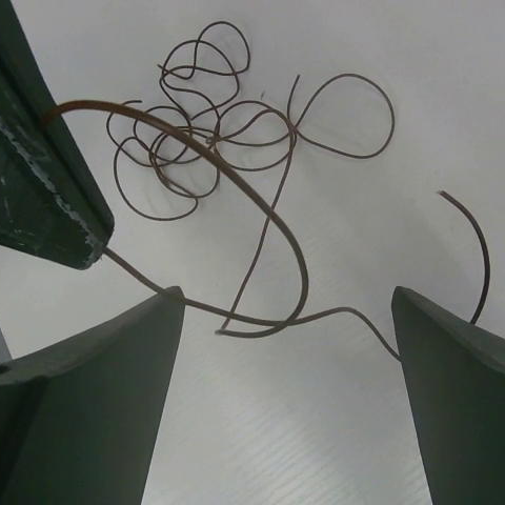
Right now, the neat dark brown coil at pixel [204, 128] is 20.6cm from the gripper tips.
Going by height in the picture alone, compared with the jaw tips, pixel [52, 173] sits higher.
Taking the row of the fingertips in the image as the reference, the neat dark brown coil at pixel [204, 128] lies above it.
